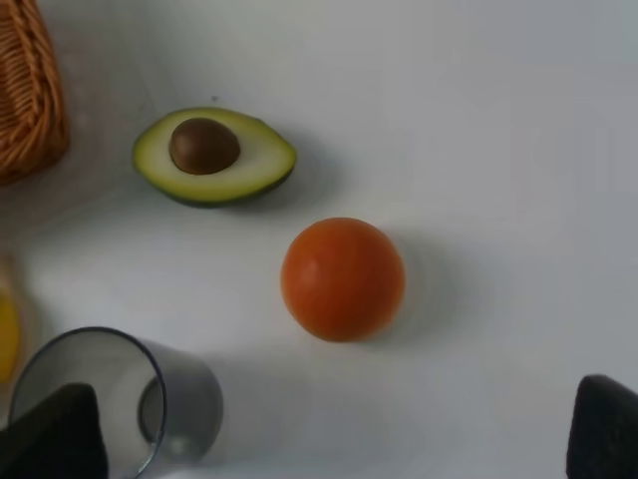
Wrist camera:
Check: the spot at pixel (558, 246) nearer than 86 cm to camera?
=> Yes
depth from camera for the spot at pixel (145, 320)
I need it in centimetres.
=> 36.8 cm
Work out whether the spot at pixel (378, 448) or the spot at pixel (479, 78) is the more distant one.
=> The spot at pixel (479, 78)
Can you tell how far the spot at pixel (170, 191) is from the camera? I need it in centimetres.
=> 34.9 cm
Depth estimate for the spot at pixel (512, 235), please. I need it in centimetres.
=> 35.6 cm
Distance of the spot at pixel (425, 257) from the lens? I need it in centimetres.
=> 35.9 cm
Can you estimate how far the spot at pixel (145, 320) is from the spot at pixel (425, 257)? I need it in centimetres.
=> 17.2 cm
